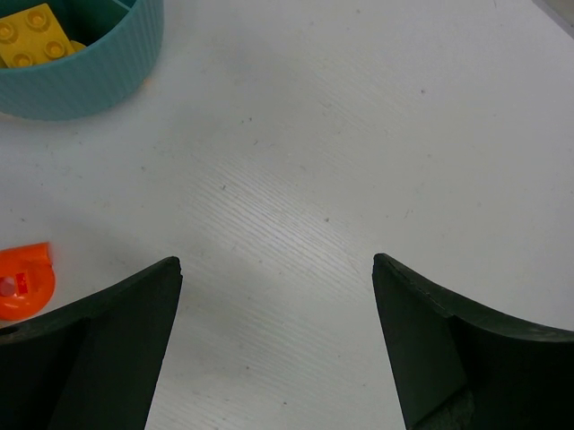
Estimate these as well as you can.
Operator: If I add a logo on one half, which half makes it overlap the part of the round teal dish at pixel (82, 84), right or left?
Robot: left
Operator: If the camera pans right, will the yellow lego at pixel (32, 36) drift toward the middle of the frame?
Robot: no
